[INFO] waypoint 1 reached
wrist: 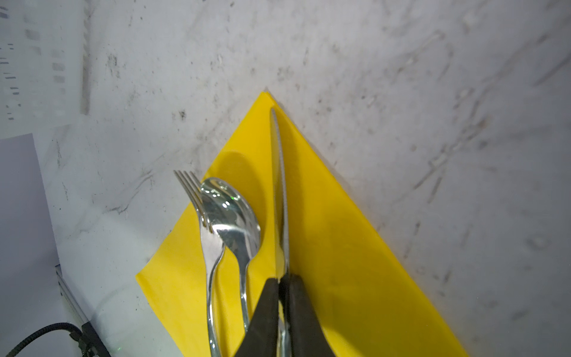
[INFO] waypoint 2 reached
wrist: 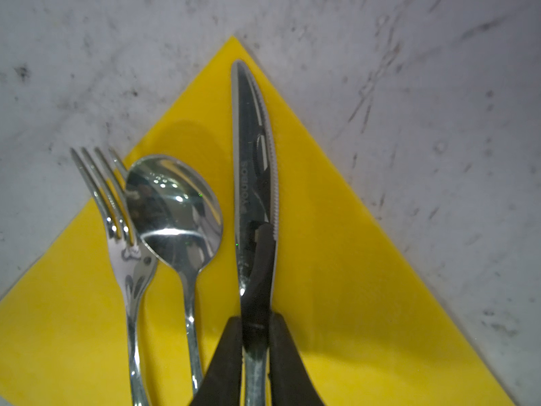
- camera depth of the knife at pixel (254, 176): 7.7 cm
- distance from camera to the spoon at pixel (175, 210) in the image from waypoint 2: 7.6 cm
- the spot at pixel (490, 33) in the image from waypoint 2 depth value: 7.1 cm
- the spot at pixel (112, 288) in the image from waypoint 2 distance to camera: 9.9 cm
